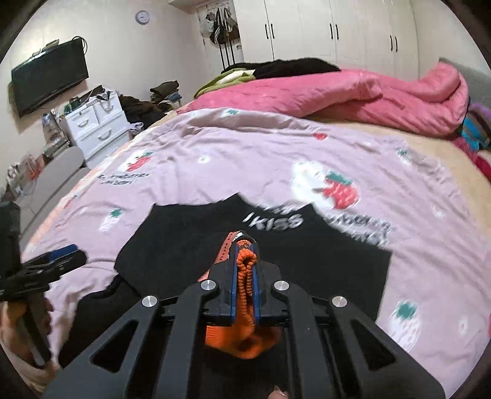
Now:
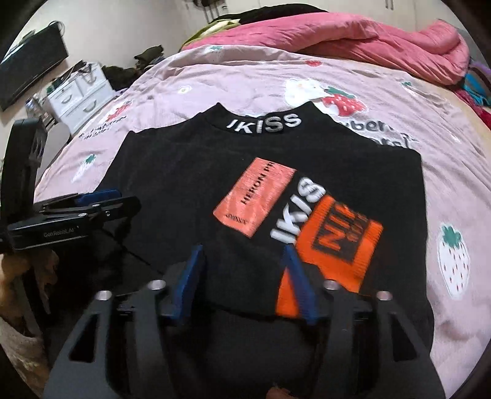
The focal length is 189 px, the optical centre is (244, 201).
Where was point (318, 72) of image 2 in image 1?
[323, 149]
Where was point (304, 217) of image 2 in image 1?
hidden
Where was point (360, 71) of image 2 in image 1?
[360, 144]
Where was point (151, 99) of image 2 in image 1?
[171, 160]
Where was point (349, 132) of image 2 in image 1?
[338, 231]
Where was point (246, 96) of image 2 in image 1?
[260, 181]
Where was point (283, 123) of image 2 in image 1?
[288, 224]
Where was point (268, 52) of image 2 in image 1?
[280, 120]
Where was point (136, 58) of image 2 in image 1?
[151, 91]
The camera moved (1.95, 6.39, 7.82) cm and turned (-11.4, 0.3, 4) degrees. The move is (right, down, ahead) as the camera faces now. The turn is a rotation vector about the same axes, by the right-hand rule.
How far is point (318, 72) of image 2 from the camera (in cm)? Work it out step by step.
In image 1: (323, 149)
Lens distortion: too large to triangulate
Depth ~ 33.6 cm
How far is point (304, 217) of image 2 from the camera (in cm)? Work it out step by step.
In image 1: hidden, so can't triangulate
Depth ~ 12.6 cm
